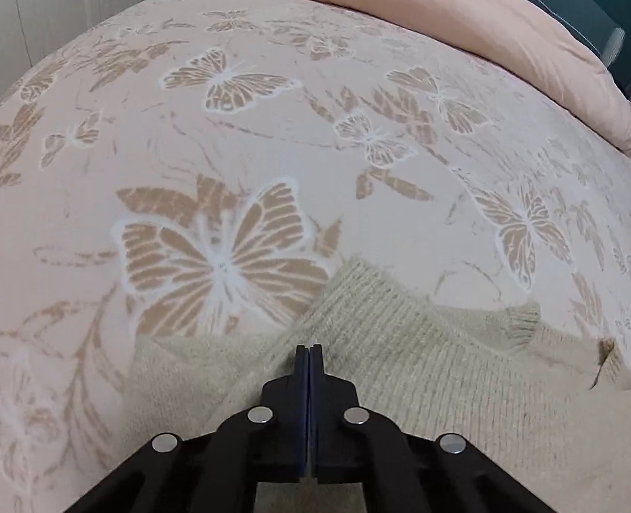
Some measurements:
<question>What depth does the camera see pixel (443, 415) at?
A) 27.0 cm
B) 13.2 cm
C) 18.9 cm
D) 38.5 cm</question>
<answer>B</answer>
<question>How far does pixel (271, 296) lie from the point of view of this shot?
A) 16.0 cm
B) 8.6 cm
C) 29.6 cm</question>
<answer>A</answer>
<question>need distance pixel (535, 443) to pixel (399, 451)
A) 15.5 cm
B) 10.7 cm
C) 33.0 cm
D) 22.6 cm</question>
<answer>A</answer>
<question>Which of pixel (535, 443) and pixel (399, 451) is at the front, depth-wise?
A) pixel (535, 443)
B) pixel (399, 451)</question>
<answer>B</answer>
<question>Pixel (443, 415) from pixel (345, 407), distance?
A) 8.0 cm
B) 4.3 cm
C) 2.3 cm
D) 1.2 cm</question>
<answer>A</answer>
